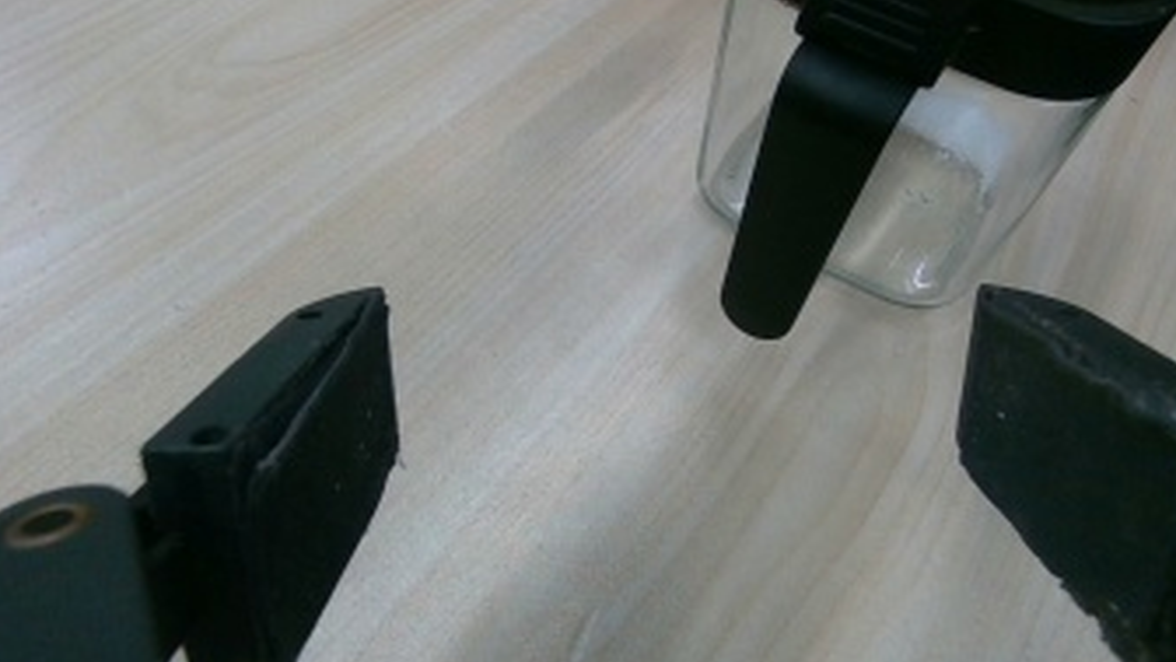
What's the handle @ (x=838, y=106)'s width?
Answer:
1.7 centimeters
